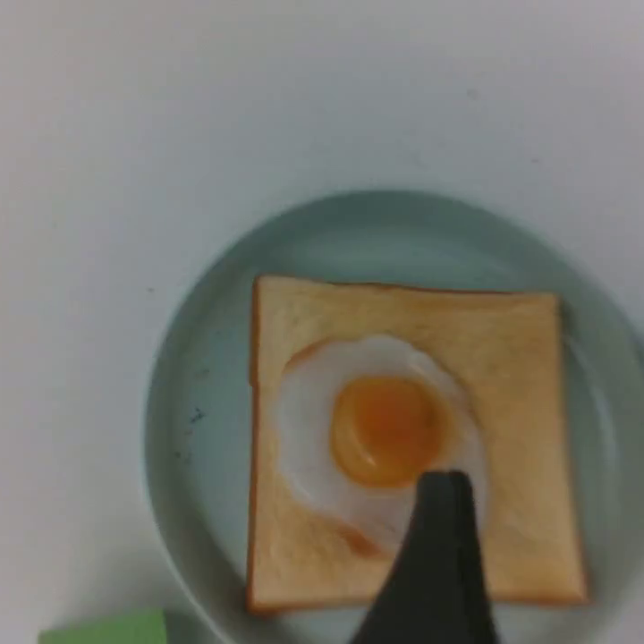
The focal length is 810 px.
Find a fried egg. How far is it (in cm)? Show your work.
Position in the image: (382, 429)
Edge pixels: (280, 471), (470, 412)
Apparent size = √((470 - 280)² + (471 - 412)²) = 199 px
Physical size ≈ 6.7 cm
Depth = focal length · physical size / apparent size = 810 · 6.7 / 199 = 27.3 cm
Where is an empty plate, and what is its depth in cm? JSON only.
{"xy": [186, 394], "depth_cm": 27.5}
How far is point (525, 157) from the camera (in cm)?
35.9
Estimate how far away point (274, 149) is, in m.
0.331
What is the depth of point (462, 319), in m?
0.290
